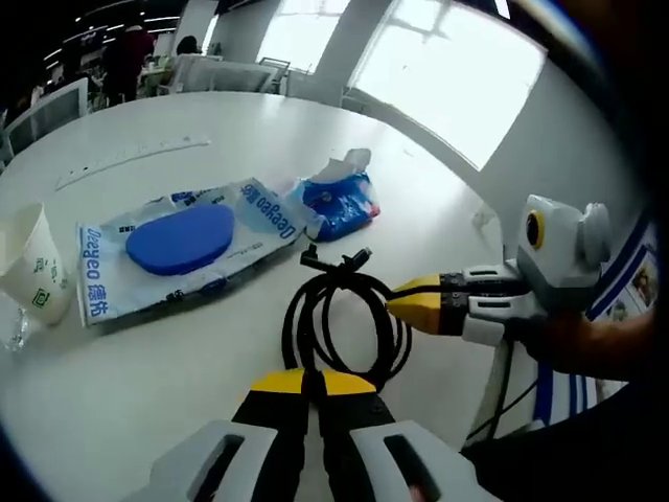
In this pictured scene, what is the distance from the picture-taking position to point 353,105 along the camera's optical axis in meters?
2.059

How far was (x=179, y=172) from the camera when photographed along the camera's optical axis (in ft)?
0.810

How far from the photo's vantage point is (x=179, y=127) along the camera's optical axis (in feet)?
1.100

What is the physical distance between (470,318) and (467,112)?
7.633 ft

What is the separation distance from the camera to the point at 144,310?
127 mm

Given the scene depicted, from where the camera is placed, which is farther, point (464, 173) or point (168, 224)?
point (464, 173)

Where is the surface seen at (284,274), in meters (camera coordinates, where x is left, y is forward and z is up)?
(0.036, 0.209, -0.008)

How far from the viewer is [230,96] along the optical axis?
58.7cm

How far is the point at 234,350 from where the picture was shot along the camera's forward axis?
15.0 centimetres

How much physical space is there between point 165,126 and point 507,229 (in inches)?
88.92

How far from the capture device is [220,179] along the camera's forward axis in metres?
0.264

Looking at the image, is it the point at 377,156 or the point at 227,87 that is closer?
the point at 377,156

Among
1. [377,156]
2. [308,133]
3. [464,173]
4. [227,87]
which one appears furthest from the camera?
[464,173]

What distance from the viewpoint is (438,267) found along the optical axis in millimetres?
315

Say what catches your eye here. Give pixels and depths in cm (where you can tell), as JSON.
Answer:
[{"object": "coiled black cable", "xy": [340, 324]}, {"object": "round white table", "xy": [419, 198], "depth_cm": 46.9}, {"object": "thin pale strip", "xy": [132, 157]}]

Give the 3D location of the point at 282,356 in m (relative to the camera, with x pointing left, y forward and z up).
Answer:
(0.031, 0.161, -0.070)

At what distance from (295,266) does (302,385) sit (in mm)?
142

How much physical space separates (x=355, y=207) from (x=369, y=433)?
270 millimetres
